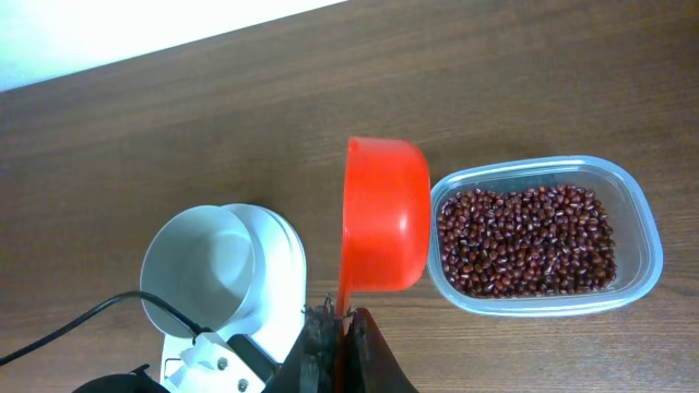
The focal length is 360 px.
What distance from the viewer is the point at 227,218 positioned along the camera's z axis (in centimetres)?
34.8

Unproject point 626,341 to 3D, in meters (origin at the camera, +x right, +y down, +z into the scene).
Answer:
(0.232, 0.121, 0.291)

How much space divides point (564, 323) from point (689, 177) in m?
0.178

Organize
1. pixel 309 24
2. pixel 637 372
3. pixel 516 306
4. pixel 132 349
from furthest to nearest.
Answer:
pixel 309 24 → pixel 132 349 → pixel 637 372 → pixel 516 306

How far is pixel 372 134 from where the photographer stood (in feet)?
1.369

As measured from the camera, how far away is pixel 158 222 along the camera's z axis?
1.493ft

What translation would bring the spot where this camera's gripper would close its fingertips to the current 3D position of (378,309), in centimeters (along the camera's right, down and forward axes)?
(3.2, 7.7, 25.5)

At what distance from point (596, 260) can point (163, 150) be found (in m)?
0.518

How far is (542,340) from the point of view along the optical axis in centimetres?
30.6

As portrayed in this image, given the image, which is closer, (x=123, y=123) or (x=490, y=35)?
(x=490, y=35)

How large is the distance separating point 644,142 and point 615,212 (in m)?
0.117

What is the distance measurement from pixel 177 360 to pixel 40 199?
1.203ft

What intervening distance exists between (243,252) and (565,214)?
11.78 inches

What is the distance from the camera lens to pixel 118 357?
405 mm

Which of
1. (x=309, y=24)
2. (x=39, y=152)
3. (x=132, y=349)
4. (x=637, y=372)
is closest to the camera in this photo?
(x=637, y=372)

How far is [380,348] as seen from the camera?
6.9 centimetres

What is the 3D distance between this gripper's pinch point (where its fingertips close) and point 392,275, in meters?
0.021

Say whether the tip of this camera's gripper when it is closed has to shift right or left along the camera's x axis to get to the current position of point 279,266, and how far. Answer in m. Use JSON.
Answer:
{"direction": "left", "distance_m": 0.066}

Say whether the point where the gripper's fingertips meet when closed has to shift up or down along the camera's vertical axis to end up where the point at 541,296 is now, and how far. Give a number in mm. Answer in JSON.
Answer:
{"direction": "down", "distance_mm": 43}

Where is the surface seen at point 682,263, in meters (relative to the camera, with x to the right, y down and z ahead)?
(0.286, 0.058, 0.299)

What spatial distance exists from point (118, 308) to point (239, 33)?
41.5 cm

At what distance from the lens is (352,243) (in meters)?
0.104

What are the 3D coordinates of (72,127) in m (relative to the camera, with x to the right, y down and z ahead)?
(-0.439, -0.110, 0.563)

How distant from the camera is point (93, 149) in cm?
53.3

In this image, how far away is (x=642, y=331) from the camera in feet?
0.953

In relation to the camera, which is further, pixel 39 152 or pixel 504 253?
pixel 39 152
